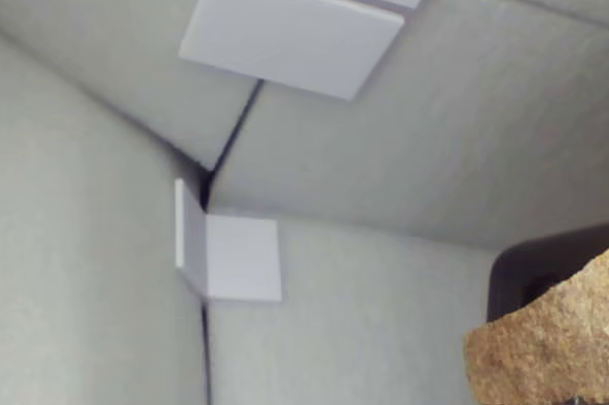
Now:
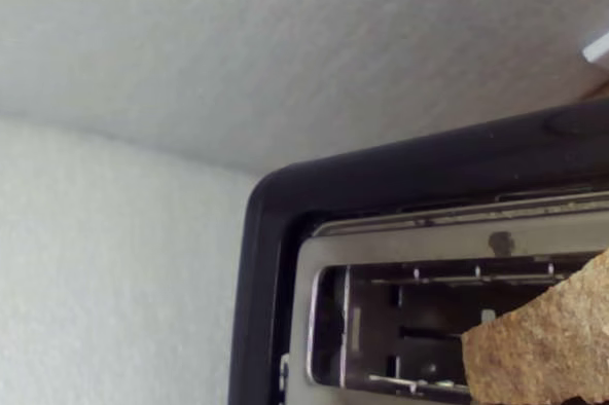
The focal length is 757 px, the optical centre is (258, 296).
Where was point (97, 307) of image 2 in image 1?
[372, 355]
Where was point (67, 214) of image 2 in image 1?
[347, 286]
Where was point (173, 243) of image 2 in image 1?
[426, 305]
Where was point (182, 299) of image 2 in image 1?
[436, 349]
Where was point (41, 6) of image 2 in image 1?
[338, 143]
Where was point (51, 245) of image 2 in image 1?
[338, 309]
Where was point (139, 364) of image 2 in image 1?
[406, 399]
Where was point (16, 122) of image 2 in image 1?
[310, 222]
